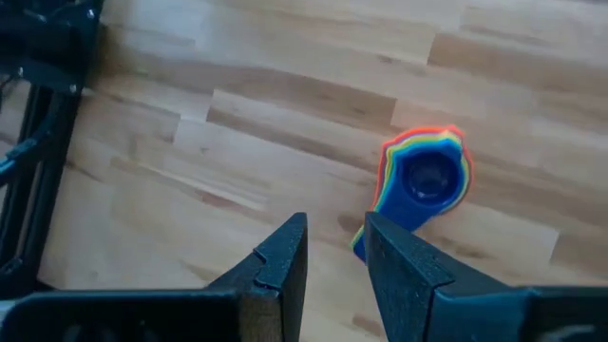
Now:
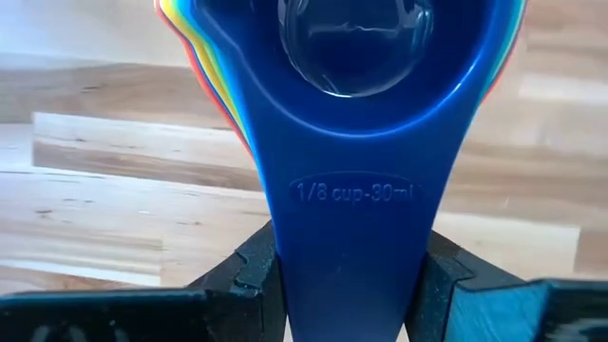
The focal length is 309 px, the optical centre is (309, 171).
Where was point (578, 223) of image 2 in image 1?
[559, 228]
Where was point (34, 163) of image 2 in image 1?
[207, 119]
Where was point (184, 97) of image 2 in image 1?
[306, 95]
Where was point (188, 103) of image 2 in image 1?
[307, 99]
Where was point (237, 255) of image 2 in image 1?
on the gripper
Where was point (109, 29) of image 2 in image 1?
[270, 47]
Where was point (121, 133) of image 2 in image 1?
[262, 110]
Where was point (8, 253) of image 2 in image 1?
[178, 170]
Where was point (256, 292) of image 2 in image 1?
on the gripper
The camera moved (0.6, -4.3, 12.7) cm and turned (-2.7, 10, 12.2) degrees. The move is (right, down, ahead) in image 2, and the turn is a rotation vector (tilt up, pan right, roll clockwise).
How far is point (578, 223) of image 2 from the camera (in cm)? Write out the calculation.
Match in image 1: (559, 228)
Lens distortion: small
Corrected for the turn = (559, 228) rotated by (2.7, -10, -12.2) degrees = (484, 165)
Parallax in x = 484 - 578 = -94 px
Pixels from centre = 484 - 309 = 175 px
Depth = (focal length × move right - pixels from centre × move ahead) / parallax = (309 × 0.6 - 175 × 12.7) / (-94) = (185.4 - 2222.5) / (-94) = -2037.1 / (-94) = 21.7 cm
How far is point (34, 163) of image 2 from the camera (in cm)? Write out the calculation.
Match in image 1: (207, 119)
Lens distortion: small
Corrected for the turn = (207, 119) rotated by (2.7, -10, -12.2) degrees = (131, 130)
Parallax in x = 131 - 34 = 97 px
Pixels from centre = 131 - 309 = -178 px
Depth = (focal length × move right - pixels from centre × move ahead) / parallax = (309 × 0.6 - (-178) × 12.7) / 97 = (185.4 - (-2260.6)) / 97 = 2446 / 97 = 25.2 cm
